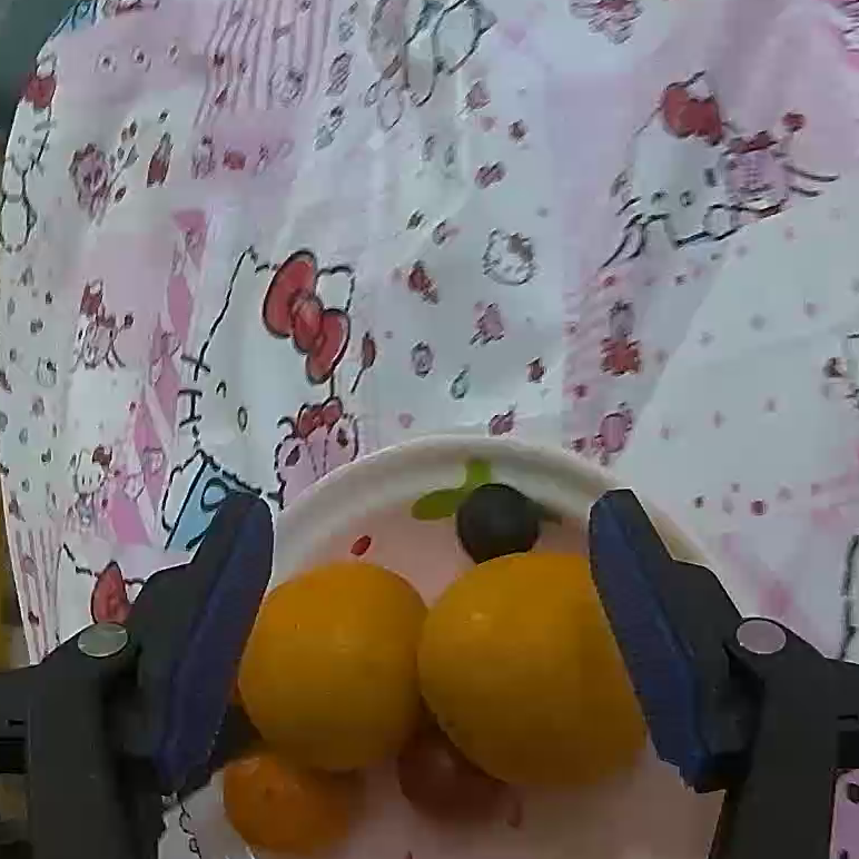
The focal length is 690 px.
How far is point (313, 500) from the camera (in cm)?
22.2
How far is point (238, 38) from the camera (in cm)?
36.2
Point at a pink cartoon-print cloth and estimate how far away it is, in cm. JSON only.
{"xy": [767, 76], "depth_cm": 18.9}
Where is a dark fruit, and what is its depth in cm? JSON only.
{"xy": [495, 523], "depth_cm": 17.9}
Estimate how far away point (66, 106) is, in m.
0.381
